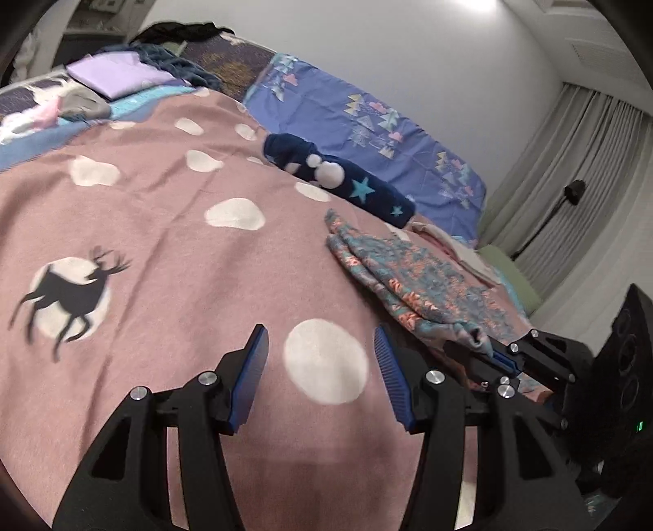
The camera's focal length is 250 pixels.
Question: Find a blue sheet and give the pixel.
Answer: (367, 119)

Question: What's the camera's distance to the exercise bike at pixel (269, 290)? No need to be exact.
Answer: no exercise bike in this image

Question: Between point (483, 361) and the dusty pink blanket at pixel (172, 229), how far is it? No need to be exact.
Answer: roughly 284mm

